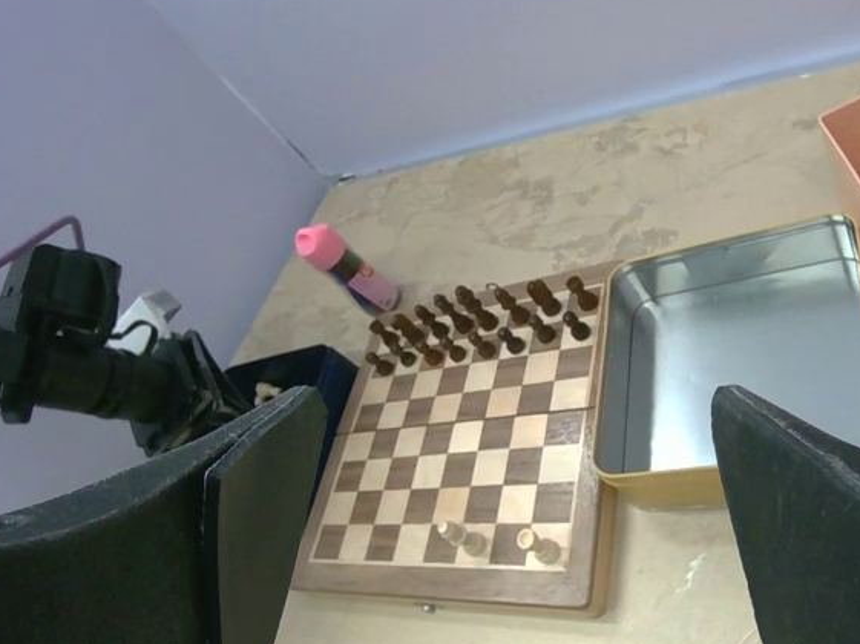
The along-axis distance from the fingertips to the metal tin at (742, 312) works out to 25 centimeters.
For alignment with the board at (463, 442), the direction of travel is left.
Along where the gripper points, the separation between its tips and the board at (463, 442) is 19 centimeters.
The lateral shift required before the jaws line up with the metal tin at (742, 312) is 17 centimeters right.
